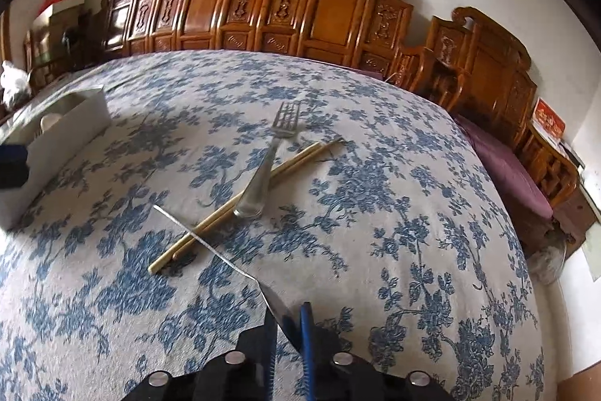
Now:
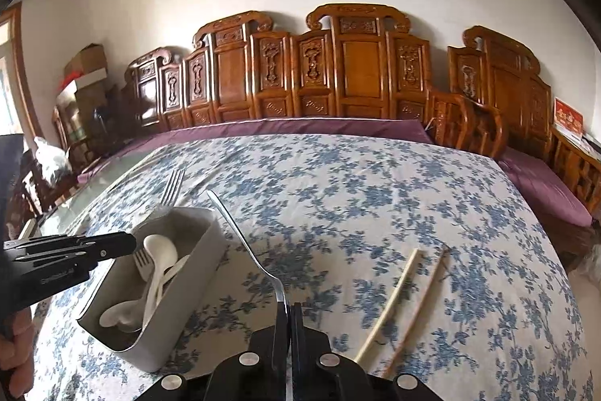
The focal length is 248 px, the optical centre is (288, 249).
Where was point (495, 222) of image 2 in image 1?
[422, 142]
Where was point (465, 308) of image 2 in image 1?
[342, 194]
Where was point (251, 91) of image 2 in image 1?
[216, 23]
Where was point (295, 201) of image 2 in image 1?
[192, 91]
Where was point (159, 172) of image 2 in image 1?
[95, 80]
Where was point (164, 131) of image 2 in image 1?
[124, 56]
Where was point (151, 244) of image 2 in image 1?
[45, 121]
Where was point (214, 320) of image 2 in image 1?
[67, 179]
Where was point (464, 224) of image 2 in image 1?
[377, 130]
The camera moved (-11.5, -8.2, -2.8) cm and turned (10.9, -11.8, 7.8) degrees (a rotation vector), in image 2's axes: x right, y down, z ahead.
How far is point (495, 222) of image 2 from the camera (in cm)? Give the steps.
In image 1: (422, 142)
Lens distortion: too large to triangulate
Depth ≈ 30.6 cm
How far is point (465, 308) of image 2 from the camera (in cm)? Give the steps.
In image 1: (342, 194)
Lens distortion: too large to triangulate
Depth ≈ 21.8 cm
